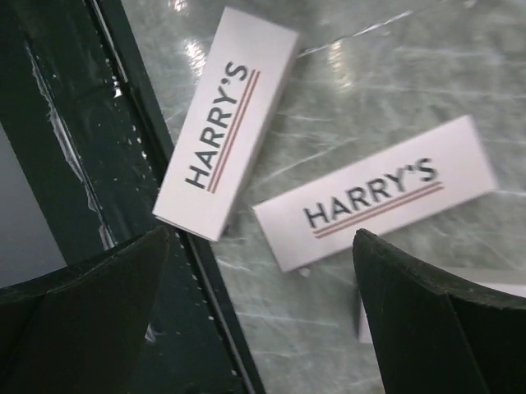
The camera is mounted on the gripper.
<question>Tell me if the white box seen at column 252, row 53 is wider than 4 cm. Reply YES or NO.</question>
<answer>YES</answer>
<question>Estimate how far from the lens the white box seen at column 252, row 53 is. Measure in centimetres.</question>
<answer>22.8 cm</answer>
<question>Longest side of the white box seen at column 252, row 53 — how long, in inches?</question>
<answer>6.5 in</answer>
